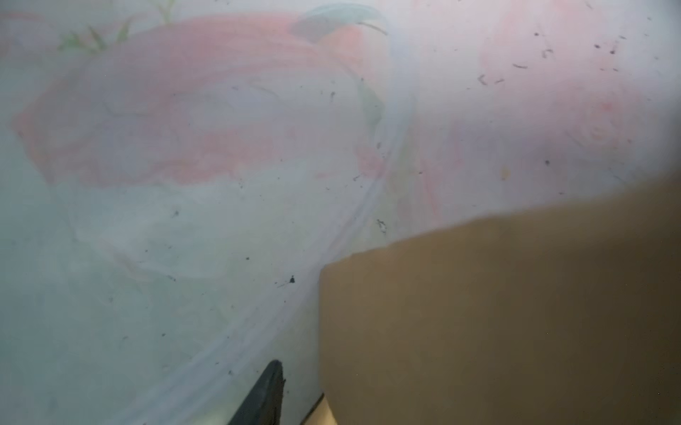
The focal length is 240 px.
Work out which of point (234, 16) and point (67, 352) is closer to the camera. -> Point (67, 352).
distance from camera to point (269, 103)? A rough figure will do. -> 12 cm.
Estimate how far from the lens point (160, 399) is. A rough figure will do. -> 10 cm.
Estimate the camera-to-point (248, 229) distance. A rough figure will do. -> 12 cm.
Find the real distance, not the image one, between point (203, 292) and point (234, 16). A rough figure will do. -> 13 cm.
